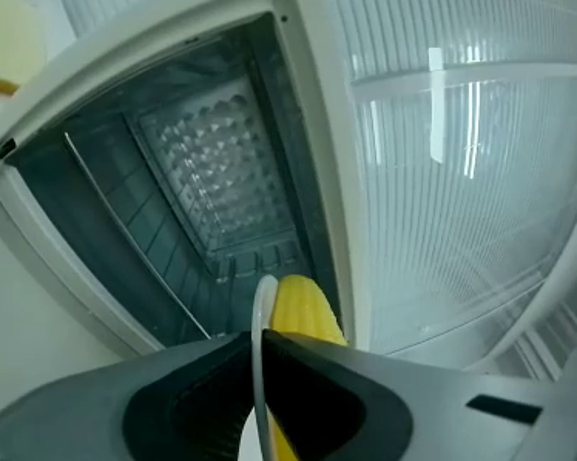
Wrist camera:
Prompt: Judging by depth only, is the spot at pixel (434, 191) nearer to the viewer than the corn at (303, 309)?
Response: no

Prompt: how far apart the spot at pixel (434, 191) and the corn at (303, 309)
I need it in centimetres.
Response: ~52 centimetres

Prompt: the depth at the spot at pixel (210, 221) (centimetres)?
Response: ~42 centimetres

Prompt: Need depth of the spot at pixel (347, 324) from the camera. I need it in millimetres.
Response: ~244 millimetres

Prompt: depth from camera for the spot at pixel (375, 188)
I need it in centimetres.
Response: ~48 centimetres

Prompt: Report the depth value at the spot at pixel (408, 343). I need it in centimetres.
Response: ~99 centimetres

